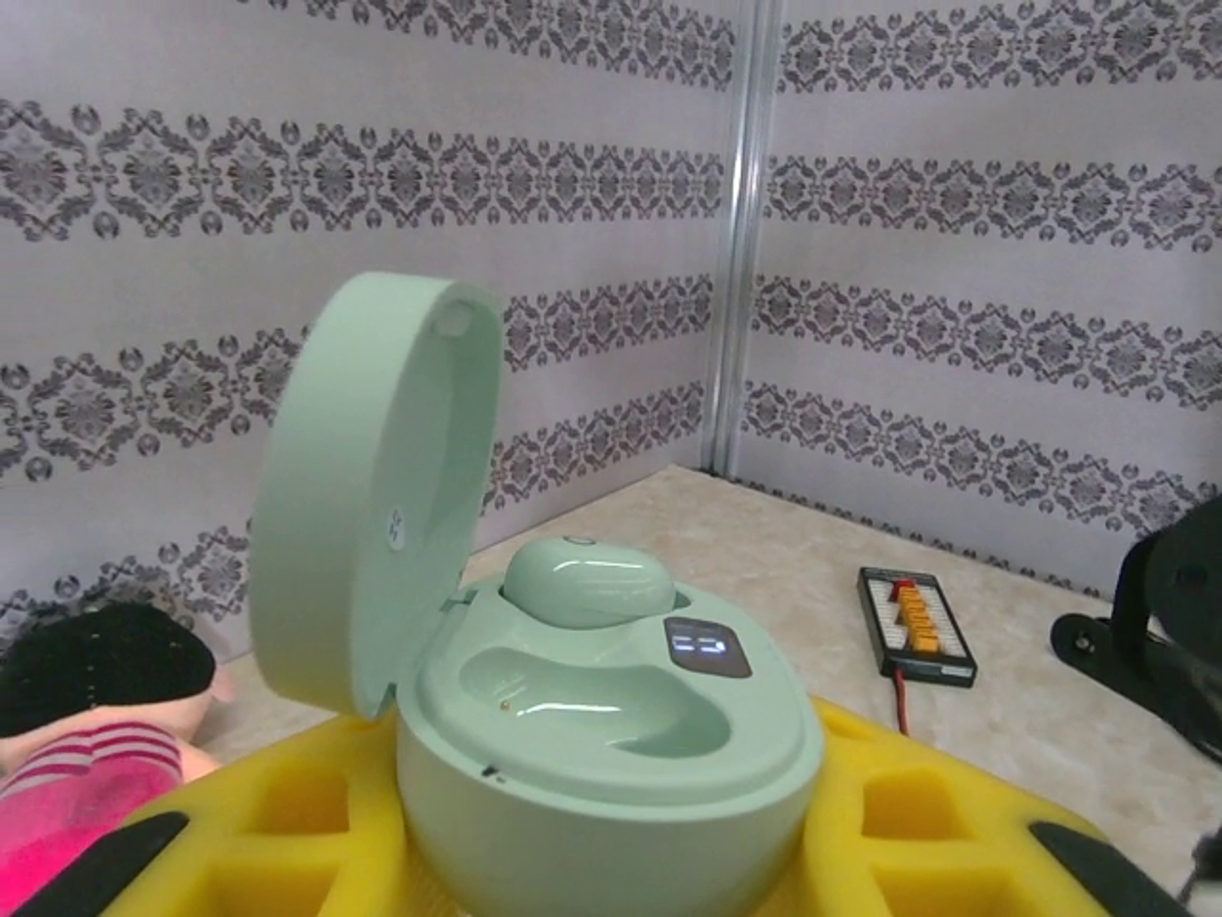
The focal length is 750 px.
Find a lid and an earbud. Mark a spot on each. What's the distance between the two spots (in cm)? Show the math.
Lid: at (379, 449), depth ≈ 5.2 cm
Earbud: at (579, 583), depth ≈ 8.7 cm
Difference across the image ≈ 2.0 cm
Depth difference = 8.7 − 5.2 = 3.5 cm
Total distance = √(difference across the image² + depth difference²) = √(2.0² + 3.5²) = 4.0 cm
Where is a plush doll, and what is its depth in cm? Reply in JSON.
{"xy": [107, 688], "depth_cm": 41.0}
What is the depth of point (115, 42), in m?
0.41
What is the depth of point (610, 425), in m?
0.84
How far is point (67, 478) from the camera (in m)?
0.45
